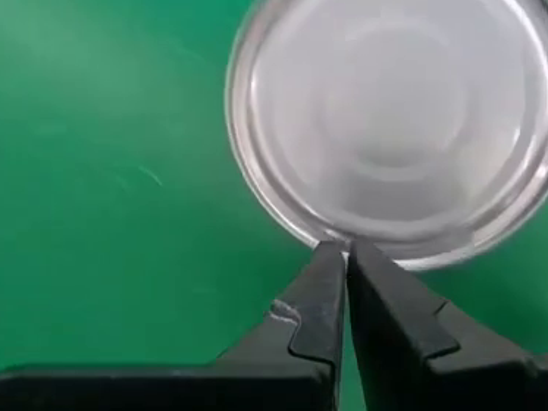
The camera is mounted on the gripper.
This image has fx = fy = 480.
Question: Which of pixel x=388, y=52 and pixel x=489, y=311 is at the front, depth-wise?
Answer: Pixel x=388, y=52.

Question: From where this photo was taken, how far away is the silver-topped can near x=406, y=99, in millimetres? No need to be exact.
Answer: 113 millimeters.

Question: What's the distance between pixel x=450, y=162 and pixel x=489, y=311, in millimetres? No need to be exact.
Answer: 57 millimeters.

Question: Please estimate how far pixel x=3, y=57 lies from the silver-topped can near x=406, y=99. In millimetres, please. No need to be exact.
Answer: 147 millimeters.

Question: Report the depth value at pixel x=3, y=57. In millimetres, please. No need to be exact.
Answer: 177 millimeters.

